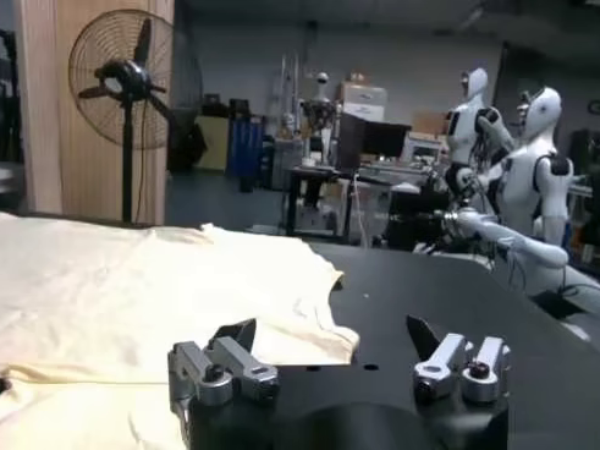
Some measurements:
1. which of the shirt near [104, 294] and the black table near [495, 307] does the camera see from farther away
The black table is further away.
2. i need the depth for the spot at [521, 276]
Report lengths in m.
Close to 1.731 metres.
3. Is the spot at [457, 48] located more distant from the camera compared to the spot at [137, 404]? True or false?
true
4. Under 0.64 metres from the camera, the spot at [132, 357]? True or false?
true
